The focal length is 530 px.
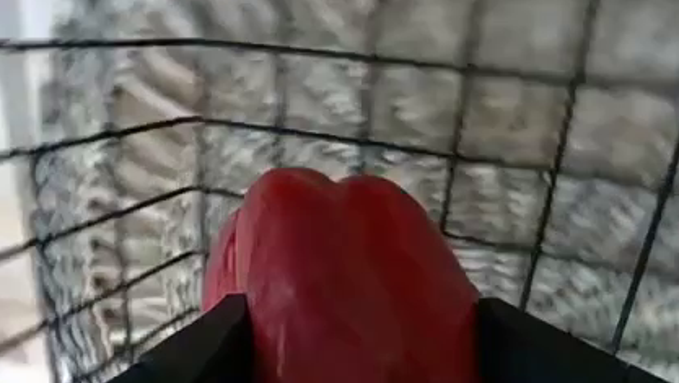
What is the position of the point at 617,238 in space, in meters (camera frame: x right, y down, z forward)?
(0.082, 0.014, 0.157)

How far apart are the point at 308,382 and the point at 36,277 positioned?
0.710 feet

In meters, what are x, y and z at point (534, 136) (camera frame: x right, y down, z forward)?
(0.057, -0.016, 0.157)

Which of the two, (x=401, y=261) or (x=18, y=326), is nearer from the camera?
(x=401, y=261)

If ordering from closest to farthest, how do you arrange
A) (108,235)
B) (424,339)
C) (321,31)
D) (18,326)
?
(424,339)
(321,31)
(108,235)
(18,326)

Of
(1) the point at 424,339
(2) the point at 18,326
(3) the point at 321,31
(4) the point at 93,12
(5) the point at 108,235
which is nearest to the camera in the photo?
(1) the point at 424,339

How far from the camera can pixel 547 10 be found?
0.147 m

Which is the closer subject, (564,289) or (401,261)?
(401,261)

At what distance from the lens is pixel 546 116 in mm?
155

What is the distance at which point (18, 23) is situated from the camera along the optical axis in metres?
0.204

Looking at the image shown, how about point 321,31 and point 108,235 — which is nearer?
point 321,31

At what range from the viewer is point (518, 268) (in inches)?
6.64

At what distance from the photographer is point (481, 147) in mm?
163

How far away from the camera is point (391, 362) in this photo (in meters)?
0.082

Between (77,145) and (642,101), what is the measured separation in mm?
199

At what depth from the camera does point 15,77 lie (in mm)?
213

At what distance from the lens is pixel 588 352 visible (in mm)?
78

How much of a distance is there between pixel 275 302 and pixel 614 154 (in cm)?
11.4

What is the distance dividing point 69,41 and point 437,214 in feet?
0.492

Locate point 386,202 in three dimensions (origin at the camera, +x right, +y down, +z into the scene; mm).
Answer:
(9, 2, 100)

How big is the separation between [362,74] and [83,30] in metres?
0.107

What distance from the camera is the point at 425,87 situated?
16.3cm

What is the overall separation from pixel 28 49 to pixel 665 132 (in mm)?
223
